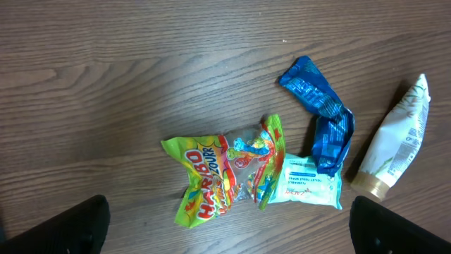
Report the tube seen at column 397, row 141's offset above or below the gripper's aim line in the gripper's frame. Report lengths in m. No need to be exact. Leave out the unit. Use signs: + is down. 0.10
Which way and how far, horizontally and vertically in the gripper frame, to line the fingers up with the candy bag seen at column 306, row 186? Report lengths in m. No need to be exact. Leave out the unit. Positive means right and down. 0.12, 0.15
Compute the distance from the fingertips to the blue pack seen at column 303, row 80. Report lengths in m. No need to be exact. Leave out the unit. 0.27
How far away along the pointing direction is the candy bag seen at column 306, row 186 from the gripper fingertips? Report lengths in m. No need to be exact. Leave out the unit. 0.20
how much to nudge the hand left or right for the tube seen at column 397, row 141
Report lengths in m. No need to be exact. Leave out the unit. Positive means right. 0.27
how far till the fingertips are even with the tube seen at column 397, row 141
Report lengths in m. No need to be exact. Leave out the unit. 0.24
